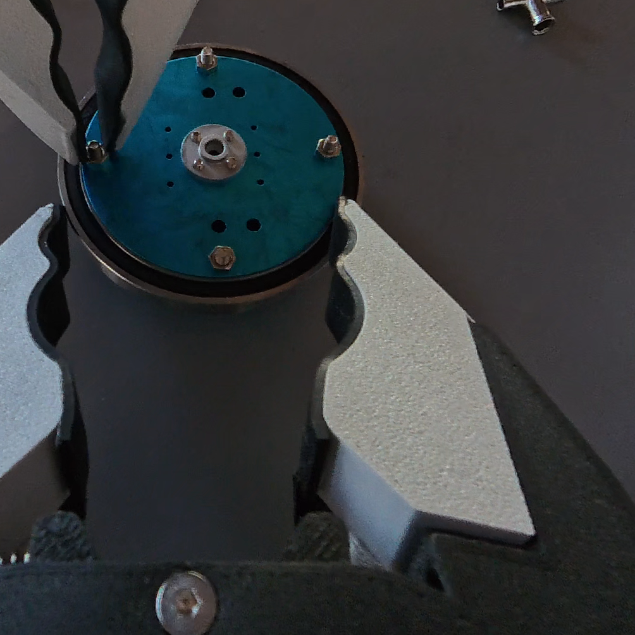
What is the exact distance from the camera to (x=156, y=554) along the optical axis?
140 mm

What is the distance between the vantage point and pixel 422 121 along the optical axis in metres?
0.205

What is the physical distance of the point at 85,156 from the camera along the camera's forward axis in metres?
0.129

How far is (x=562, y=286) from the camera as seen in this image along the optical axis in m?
0.197

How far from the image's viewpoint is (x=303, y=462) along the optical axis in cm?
15.7

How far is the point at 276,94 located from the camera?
0.159 meters

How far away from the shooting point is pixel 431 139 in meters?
0.203

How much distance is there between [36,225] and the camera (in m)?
0.106

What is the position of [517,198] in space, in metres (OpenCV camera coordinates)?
(0.070, -0.047, 0.204)

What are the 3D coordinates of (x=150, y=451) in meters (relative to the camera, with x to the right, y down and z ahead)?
(-0.049, 0.037, 0.146)

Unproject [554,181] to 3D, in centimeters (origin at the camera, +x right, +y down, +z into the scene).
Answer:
(8.5, -5.4, 21.1)

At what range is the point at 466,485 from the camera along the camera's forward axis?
7.4 cm
